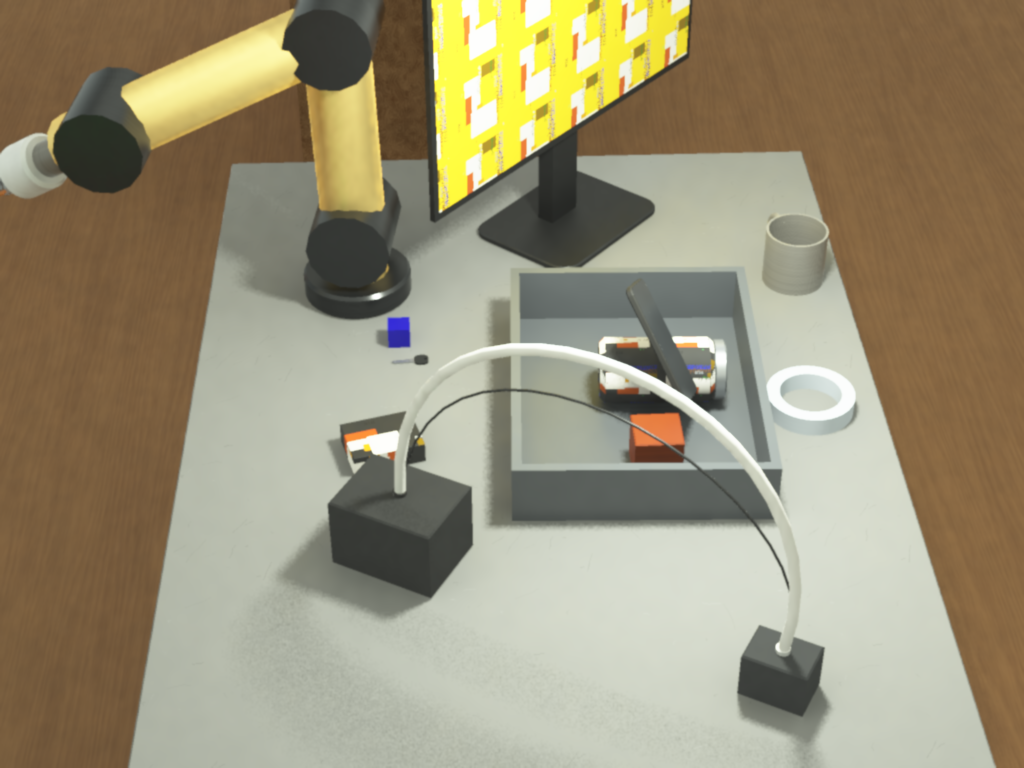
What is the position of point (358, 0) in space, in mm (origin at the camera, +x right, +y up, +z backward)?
(-182, 454, -2141)

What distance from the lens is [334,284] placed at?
2.360 meters

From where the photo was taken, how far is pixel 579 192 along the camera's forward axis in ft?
8.480

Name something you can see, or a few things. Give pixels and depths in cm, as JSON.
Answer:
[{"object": "phone", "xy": [660, 339], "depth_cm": 210.3}]

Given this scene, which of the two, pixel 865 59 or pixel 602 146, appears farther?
pixel 865 59

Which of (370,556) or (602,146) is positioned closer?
(370,556)

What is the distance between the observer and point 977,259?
11.940 feet

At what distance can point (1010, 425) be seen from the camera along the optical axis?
3.219 m

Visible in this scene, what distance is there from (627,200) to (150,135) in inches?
28.67

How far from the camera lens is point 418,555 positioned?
1915 millimetres

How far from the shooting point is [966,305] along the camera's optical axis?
3.513 meters

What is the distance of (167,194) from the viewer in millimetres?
3852

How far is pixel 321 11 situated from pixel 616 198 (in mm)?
622

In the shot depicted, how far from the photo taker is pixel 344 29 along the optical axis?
2112 mm

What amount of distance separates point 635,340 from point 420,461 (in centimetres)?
29.9

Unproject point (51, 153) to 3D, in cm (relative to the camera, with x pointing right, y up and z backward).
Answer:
(-55.7, 27.9, -218.4)

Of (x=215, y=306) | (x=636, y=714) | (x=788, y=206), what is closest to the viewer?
(x=636, y=714)

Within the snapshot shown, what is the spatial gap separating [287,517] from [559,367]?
41.9 cm
